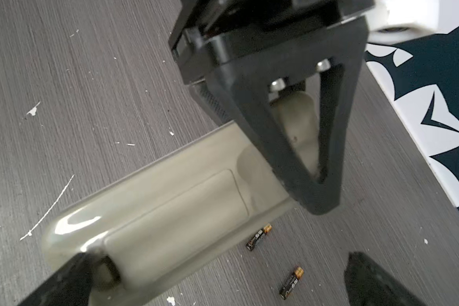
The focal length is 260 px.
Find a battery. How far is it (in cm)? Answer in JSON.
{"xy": [295, 277], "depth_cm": 35.0}
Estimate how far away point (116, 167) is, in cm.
34.6
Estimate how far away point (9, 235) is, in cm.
28.9
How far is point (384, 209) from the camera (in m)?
0.44
